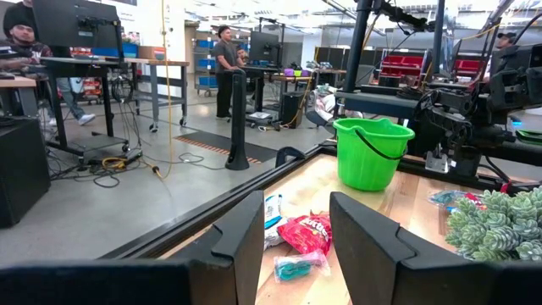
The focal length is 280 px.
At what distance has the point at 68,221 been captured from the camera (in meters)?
1.829

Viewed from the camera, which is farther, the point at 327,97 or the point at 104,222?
the point at 327,97

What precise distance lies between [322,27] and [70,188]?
5162mm

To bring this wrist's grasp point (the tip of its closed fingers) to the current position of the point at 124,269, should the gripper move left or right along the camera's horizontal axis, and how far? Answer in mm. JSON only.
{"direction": "left", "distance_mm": 29}

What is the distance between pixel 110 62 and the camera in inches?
110.57

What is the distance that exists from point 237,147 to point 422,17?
6.706 ft

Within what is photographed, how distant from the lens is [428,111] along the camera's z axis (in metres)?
0.843

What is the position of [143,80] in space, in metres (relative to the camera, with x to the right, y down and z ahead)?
(-1.891, -1.094, 3.971)

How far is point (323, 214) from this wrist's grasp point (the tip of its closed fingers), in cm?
38.7

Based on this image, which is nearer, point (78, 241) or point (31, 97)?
point (78, 241)

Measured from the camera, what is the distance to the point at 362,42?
1109 millimetres

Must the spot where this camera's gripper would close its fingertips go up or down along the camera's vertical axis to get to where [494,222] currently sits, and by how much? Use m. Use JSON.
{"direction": "down", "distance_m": 0.047}

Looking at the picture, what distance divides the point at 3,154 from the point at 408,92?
2252mm

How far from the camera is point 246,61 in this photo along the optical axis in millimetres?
4628

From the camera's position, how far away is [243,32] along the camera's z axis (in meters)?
5.725

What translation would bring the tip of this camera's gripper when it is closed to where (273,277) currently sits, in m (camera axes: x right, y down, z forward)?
(-0.010, 0.129, 0.222)

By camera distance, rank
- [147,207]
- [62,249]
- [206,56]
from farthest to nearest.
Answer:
[206,56]
[147,207]
[62,249]

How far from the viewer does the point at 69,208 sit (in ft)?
6.473

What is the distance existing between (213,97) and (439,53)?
579.6 centimetres

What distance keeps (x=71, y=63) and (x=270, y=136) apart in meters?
2.576

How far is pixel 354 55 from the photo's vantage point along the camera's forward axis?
3.686 ft

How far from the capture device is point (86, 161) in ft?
8.838

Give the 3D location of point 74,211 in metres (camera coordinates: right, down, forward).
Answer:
(-1.426, 0.401, 1.943)

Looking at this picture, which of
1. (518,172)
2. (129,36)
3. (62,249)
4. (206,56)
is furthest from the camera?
(206,56)

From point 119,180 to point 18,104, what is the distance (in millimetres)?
909

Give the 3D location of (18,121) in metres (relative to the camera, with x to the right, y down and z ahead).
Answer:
(-1.787, -0.236, 1.902)

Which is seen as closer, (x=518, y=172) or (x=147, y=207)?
(x=518, y=172)
